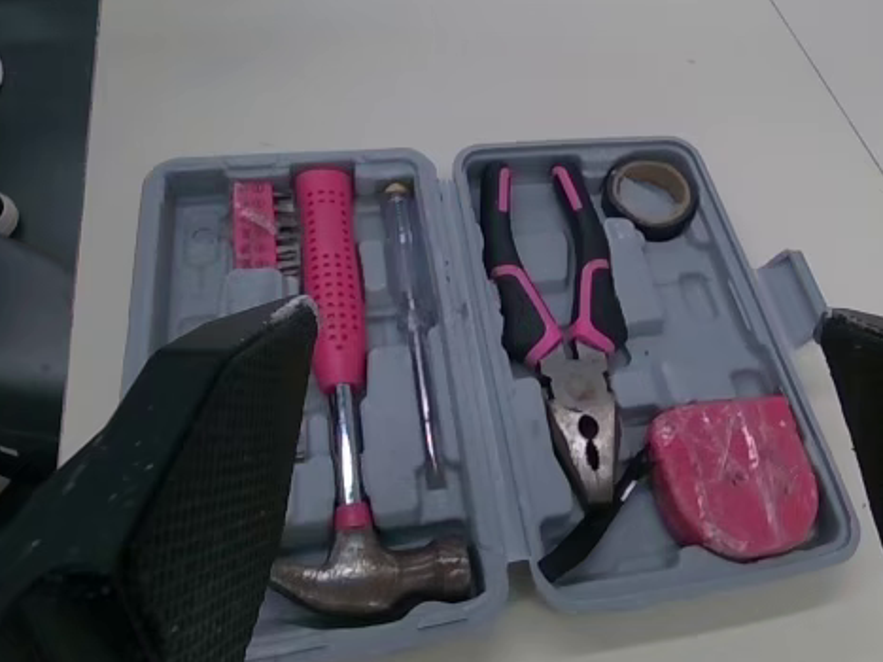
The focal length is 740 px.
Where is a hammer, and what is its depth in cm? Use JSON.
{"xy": [362, 581], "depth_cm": 22.8}
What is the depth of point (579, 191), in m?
0.327
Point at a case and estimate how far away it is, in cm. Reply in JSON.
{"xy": [715, 326], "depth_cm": 31.3}
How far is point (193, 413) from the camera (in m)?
0.064
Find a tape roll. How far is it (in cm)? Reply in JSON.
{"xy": [636, 173], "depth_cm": 34.7}
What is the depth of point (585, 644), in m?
0.246
